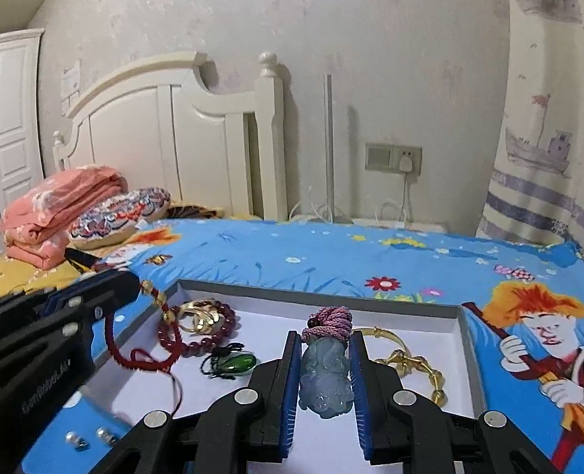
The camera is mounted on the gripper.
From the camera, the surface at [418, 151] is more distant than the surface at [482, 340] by 0.593 m.
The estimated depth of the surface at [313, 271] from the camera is 0.365 m.
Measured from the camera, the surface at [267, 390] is 0.077 m away.
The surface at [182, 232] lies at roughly 0.505 m from the camera.
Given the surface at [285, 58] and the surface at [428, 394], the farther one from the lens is the surface at [285, 58].
